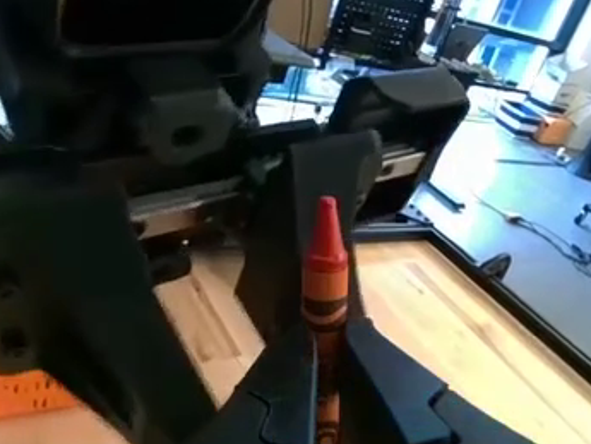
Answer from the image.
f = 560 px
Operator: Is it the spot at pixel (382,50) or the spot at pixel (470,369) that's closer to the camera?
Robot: The spot at pixel (470,369).
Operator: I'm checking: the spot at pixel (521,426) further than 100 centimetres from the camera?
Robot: No.
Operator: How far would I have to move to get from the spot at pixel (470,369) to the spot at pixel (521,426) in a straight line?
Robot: 8.1 centimetres.
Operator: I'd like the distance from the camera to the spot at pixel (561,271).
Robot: 311.7 centimetres.
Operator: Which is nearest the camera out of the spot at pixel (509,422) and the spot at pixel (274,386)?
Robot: The spot at pixel (274,386).
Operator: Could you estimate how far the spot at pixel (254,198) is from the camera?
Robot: 14.1 centimetres.
